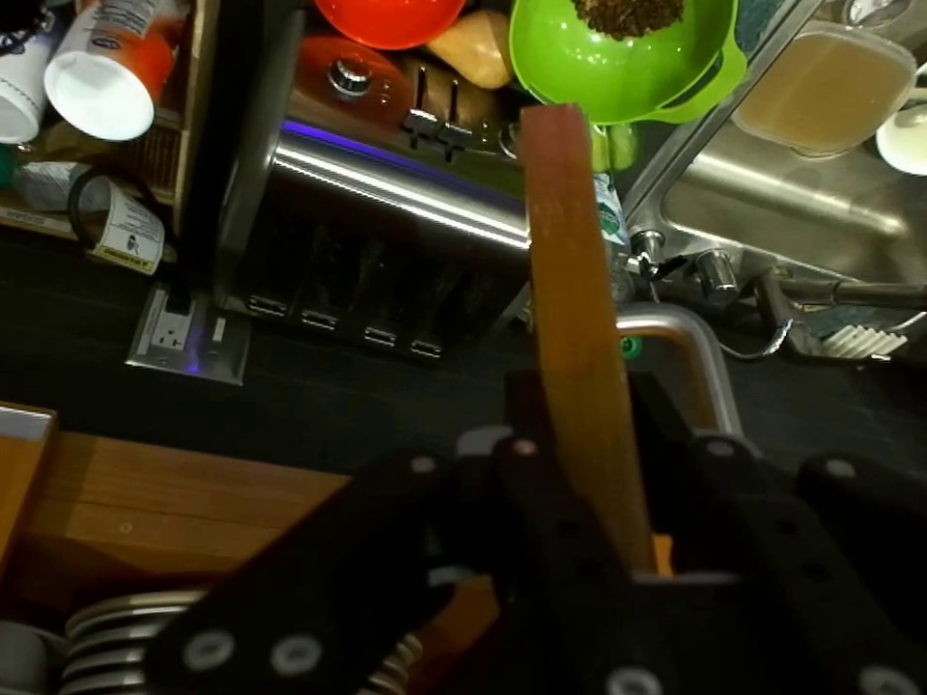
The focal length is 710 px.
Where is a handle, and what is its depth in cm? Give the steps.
Location: (686, 112)
Edges: (670, 122), (740, 50)
Apparent size = sqrt((740 - 670)^2 + (122 - 50)^2) = 100 px
True size ≈ 9.2 cm
Depth = focal length * true size / apparent size = 710 * 9.2 / 100 = 65.3 cm
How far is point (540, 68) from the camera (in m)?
0.68
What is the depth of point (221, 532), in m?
0.40
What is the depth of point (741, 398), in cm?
105.1
